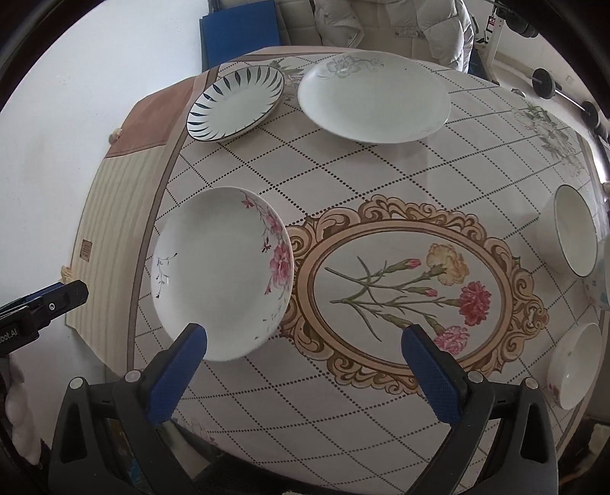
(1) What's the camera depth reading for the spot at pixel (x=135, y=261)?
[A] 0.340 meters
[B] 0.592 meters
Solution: A
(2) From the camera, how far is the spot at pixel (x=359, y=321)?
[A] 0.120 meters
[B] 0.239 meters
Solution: B
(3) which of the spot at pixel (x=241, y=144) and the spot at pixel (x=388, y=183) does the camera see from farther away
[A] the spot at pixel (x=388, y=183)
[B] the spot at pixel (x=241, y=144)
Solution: B
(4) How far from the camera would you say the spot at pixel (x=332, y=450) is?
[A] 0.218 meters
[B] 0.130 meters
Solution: A
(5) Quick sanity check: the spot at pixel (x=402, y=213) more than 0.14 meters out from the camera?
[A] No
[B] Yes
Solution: B
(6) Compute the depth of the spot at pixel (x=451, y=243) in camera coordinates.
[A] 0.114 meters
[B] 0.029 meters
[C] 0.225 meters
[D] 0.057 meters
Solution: C
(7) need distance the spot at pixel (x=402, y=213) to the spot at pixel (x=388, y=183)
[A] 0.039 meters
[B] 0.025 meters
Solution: A
